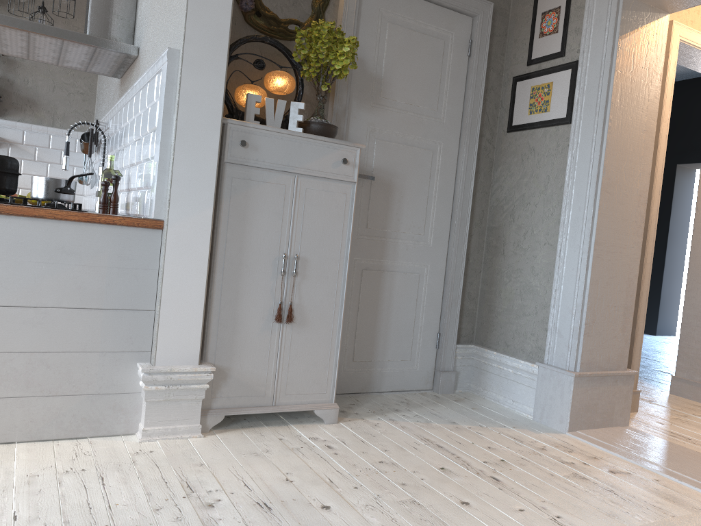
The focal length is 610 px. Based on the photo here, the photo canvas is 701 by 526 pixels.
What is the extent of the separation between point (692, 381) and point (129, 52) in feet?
13.3

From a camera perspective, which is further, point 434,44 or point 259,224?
point 434,44

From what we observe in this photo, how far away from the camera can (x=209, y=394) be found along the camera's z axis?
99.1 inches

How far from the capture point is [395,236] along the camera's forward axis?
3.38 meters

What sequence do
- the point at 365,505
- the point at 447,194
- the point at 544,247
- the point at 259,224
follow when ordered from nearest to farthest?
the point at 365,505 < the point at 259,224 < the point at 544,247 < the point at 447,194

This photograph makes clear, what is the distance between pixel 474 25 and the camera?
351 centimetres

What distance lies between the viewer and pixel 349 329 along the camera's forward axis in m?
3.28

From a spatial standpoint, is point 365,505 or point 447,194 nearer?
point 365,505

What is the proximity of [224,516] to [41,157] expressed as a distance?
4317 millimetres

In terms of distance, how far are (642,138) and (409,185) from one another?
48.6 inches

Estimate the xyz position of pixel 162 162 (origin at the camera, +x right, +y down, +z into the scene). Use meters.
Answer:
(-0.83, -0.39, 2.35)

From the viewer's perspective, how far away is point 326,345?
2772 millimetres

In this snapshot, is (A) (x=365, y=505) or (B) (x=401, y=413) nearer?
(A) (x=365, y=505)

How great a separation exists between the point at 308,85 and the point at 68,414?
6.06ft

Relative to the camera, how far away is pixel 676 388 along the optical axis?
4226 millimetres

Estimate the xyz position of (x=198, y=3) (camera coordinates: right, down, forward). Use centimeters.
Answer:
(-68, -99, 232)

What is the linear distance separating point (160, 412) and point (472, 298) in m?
2.00

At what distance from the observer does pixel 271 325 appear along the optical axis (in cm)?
263

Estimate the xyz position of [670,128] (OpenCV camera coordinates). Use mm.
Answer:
(3816, -1747, 7873)

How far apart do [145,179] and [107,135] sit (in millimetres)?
1674

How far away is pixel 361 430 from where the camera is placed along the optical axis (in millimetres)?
2746

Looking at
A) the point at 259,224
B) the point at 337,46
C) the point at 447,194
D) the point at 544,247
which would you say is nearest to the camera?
the point at 259,224

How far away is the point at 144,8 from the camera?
320 centimetres
